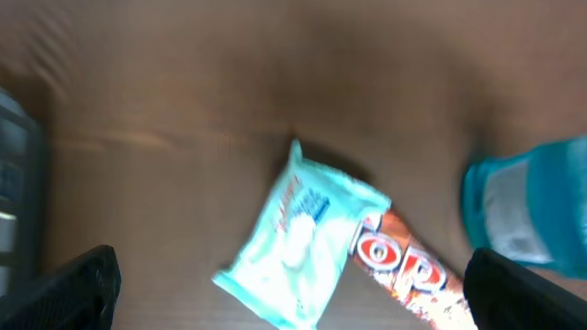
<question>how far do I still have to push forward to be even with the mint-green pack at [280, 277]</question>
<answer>About 11.9 centimetres</answer>
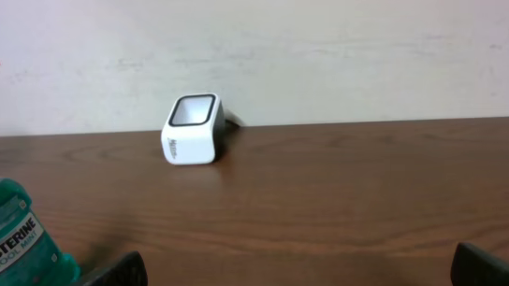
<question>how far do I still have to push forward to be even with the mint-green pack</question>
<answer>About 12.7 centimetres</answer>
